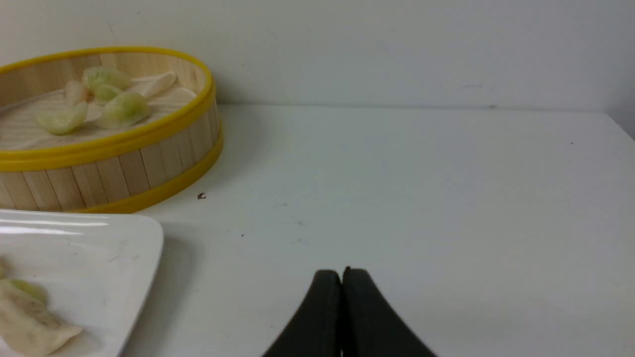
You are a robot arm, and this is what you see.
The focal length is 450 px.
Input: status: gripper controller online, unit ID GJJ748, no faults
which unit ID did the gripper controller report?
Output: The gripper controller reported unit ID GJJ748.
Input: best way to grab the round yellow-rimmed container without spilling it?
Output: Grip it by the side wall and keep it level so the loose pieces inside don't tip out.
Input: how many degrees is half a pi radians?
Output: Half a pi radians is 90 degrees.
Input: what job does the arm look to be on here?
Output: Probably moving food-like items between containers
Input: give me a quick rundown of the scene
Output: A round, bamboo-steamer-like container with a yellow rim sits at the upper left, holding pale green and beige pieces. Below it is part of a white dish with similar pieces in it. The rest of the white surface is mostly bare, with a few small dark marks, and the dark gripper tips poke in at the bottom.
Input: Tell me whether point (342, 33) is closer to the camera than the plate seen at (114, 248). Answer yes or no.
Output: no
